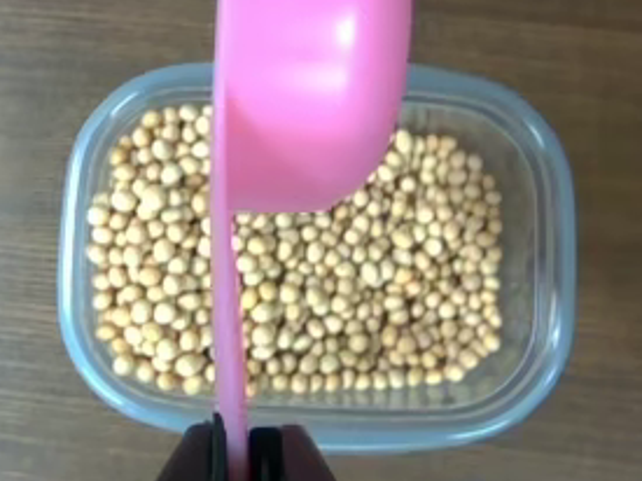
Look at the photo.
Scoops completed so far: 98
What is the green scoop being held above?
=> The scoop is pink, not green, and it is held above a clear container of small round beans.
Range to the point at (285, 386)? Roughly is fine.
=> 252 millimetres
Give me the range from the camera to the pink scoop at (309, 24). Roughly is fine.
=> 103 millimetres
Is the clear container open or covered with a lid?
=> Open, with no lid on
What is the depth value of the point at (169, 236)? Roughly is fine.
=> 240 millimetres
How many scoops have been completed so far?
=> So far, 98 scoops have been completed.
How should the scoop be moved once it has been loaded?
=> Keep it level and move slowly
Range to the point at (180, 330)? Roughly is fine.
=> 239 millimetres
